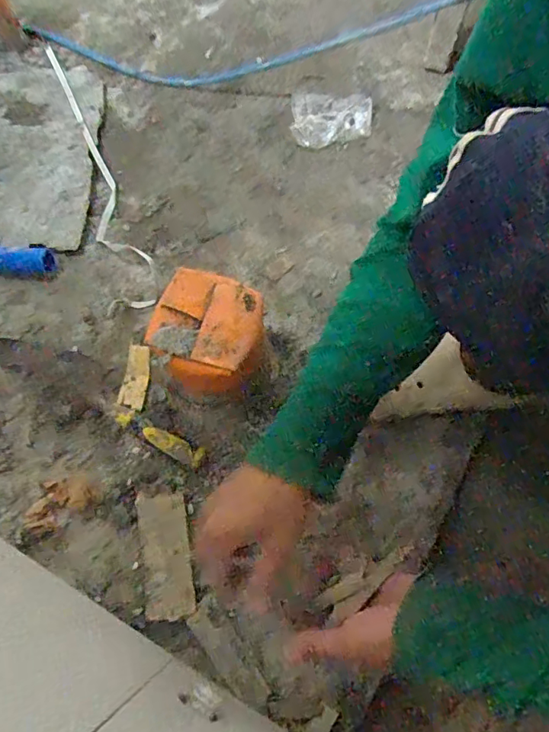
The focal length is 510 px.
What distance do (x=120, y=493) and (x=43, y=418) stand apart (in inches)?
5.06

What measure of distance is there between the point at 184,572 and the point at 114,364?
26.1cm

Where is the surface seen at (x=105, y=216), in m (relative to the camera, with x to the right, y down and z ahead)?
(-0.233, -0.207, 0.707)

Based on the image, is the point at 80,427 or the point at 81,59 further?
the point at 81,59

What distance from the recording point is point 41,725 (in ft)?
1.516

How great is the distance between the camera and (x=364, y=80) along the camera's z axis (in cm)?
82.9

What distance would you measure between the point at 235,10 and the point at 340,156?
0.389 metres

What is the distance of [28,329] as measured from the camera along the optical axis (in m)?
0.641

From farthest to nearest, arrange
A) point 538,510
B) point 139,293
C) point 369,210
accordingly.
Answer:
point 369,210, point 139,293, point 538,510

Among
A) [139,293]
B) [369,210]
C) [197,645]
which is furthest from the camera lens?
[369,210]

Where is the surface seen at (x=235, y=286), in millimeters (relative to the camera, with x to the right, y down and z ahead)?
(-37, -76, 488)

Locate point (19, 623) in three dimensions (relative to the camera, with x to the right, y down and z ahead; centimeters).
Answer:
(-25.4, 25.6, 51.0)

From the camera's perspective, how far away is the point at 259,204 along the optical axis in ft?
2.396

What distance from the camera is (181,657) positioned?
0.489 metres

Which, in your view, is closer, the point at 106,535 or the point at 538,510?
the point at 538,510

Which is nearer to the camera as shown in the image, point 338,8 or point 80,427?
point 80,427

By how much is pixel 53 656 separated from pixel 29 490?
0.170 m

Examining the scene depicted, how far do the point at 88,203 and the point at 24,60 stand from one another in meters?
0.305

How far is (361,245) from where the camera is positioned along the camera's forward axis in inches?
28.07

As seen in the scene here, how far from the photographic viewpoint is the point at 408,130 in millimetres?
768

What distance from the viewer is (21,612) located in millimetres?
514

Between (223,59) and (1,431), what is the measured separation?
2.314 feet

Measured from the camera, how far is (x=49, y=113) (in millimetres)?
784
